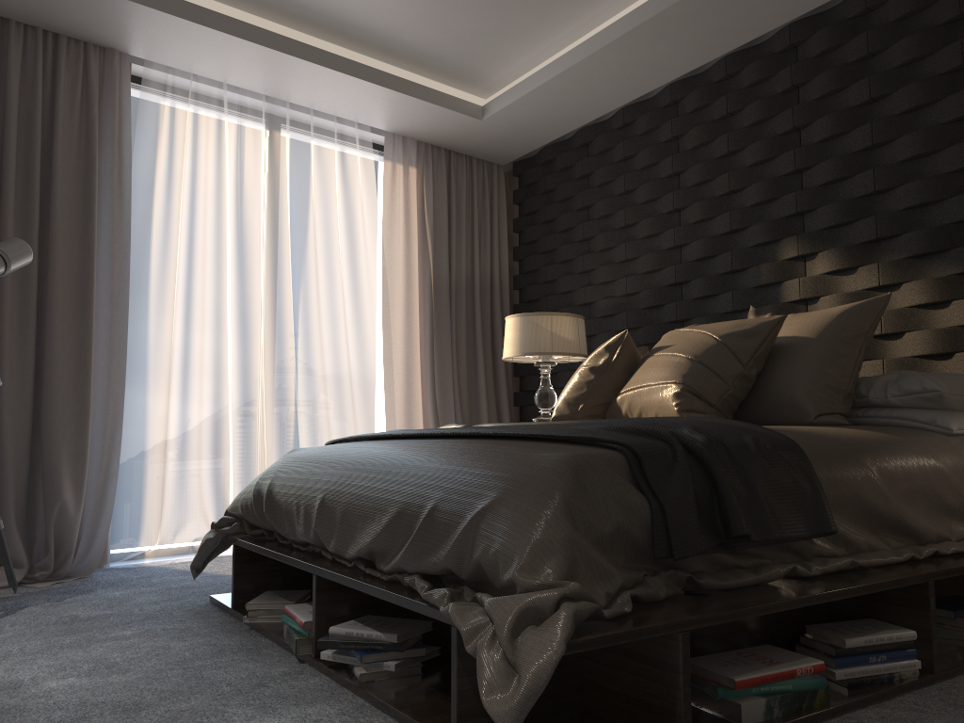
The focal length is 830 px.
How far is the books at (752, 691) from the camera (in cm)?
178.6
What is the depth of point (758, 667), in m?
1.776
